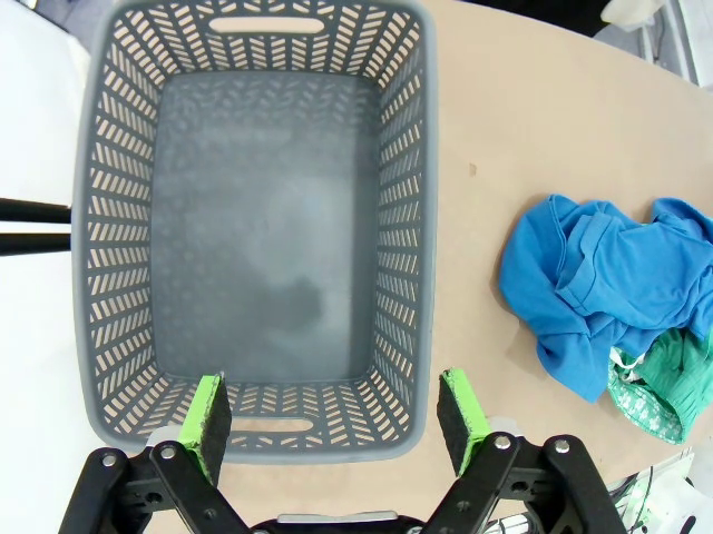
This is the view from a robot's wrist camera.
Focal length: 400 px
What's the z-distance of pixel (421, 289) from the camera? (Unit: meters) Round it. In this image, the depth of pixel (421, 289) is roughly 0.24 m.
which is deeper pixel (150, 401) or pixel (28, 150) Between pixel (150, 401) and pixel (28, 150), the object deeper in the scene is pixel (28, 150).
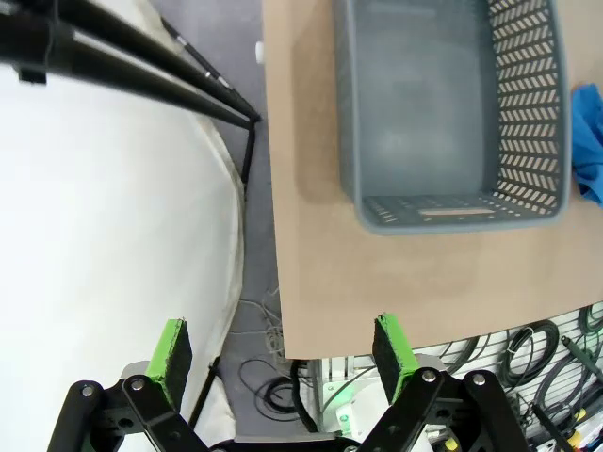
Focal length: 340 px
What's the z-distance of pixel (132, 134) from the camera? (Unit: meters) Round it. In this image, the depth of pixel (132, 134) is roughly 0.54 m.
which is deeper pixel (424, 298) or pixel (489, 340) Between pixel (424, 298) and pixel (489, 340), the object deeper in the scene is pixel (489, 340).
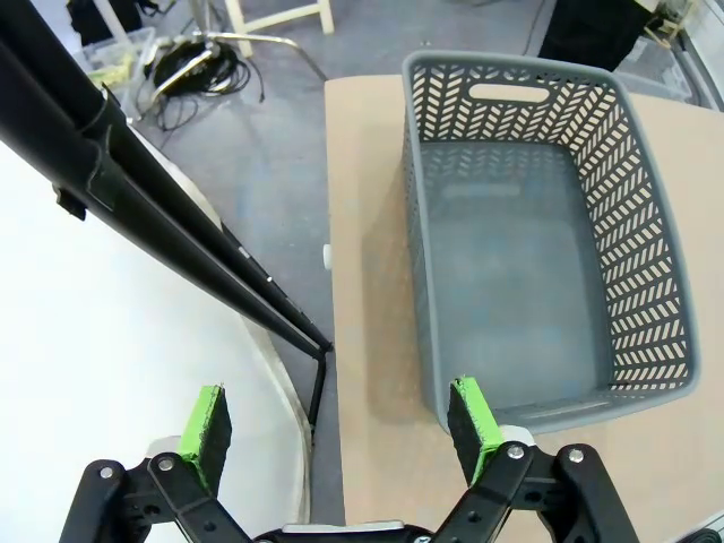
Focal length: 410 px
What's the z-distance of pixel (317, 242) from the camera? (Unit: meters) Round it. In this image, the depth of pixel (317, 242) is roughly 1.35 m.
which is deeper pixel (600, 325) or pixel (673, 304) Between pixel (600, 325) and pixel (673, 304), the object deeper in the scene is pixel (600, 325).
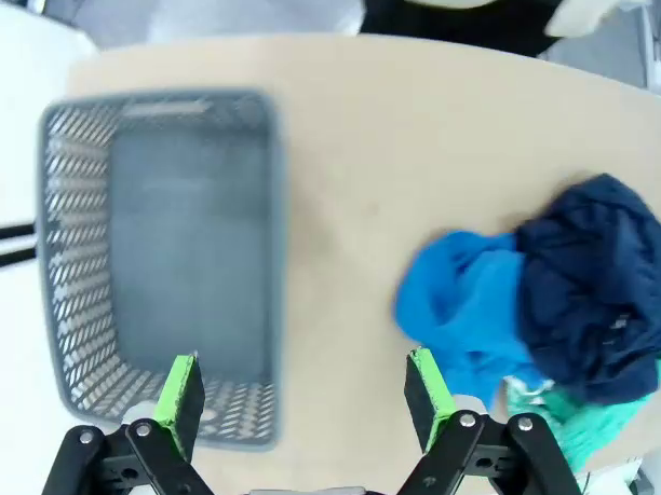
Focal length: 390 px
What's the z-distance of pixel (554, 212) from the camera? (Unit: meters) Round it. In this image, the depth of pixel (554, 212) is roughly 0.38 m.
